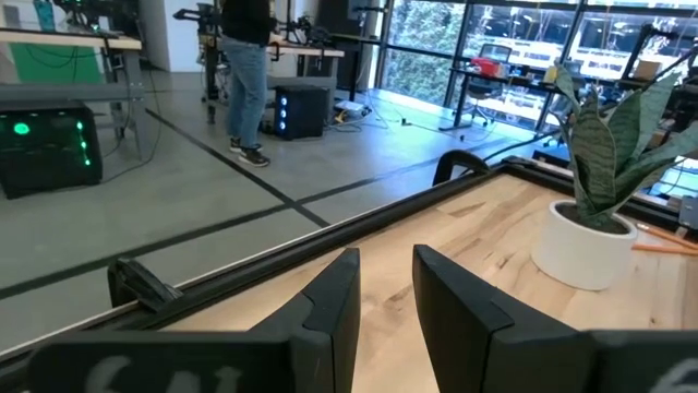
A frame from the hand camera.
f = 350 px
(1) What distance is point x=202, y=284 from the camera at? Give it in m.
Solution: ~0.32 m
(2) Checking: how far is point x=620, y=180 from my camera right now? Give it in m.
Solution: ~0.38 m
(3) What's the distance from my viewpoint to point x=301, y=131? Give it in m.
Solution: ~3.74 m
